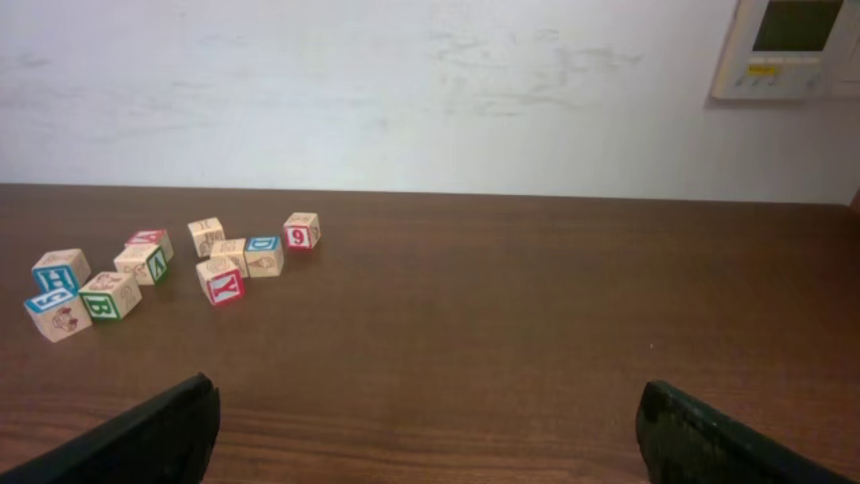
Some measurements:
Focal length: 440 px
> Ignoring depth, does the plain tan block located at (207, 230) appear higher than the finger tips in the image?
yes
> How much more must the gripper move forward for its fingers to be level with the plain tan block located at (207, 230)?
~35.1 centimetres
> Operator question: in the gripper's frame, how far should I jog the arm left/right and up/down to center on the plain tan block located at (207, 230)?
23.5 centimetres left / 11.1 centimetres down
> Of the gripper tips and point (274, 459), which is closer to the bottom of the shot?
point (274, 459)
